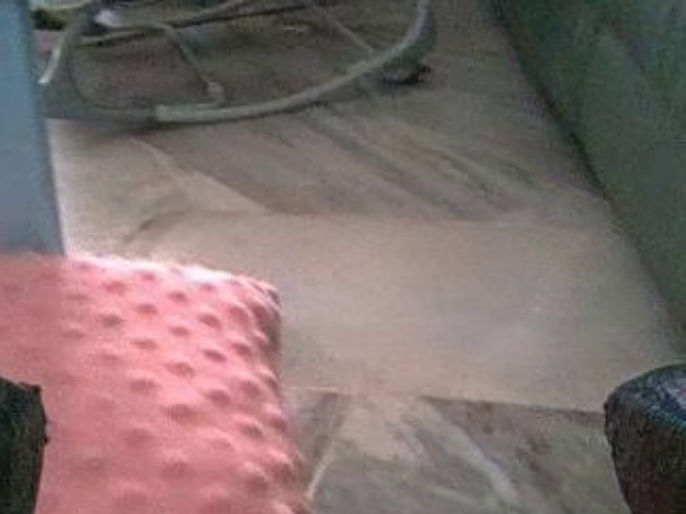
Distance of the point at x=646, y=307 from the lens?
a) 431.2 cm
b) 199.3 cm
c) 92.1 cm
c
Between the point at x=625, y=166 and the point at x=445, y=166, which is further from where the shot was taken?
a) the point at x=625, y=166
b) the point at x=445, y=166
b
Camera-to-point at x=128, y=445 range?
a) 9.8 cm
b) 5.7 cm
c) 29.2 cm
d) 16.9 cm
c
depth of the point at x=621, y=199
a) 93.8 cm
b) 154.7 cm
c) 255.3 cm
a
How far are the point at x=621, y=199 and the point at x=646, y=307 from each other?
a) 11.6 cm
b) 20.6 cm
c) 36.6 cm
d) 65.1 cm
a
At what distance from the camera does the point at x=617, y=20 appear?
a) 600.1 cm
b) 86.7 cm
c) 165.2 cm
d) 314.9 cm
b
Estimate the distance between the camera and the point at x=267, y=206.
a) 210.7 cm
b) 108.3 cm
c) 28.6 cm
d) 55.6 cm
b
